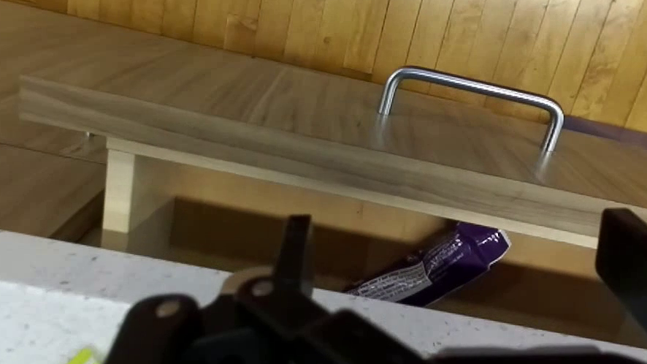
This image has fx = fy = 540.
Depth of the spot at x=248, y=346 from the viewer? Roughly 11.5 centimetres.
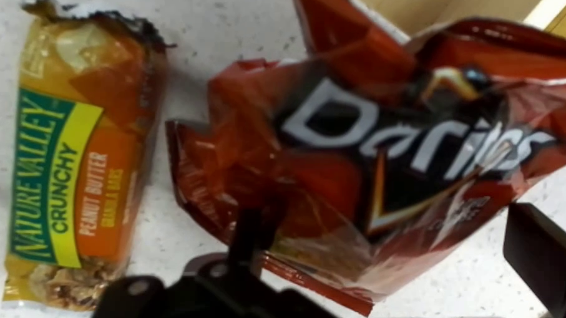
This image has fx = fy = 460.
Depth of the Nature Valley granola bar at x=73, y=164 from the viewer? Roughly 15.0 centimetres.
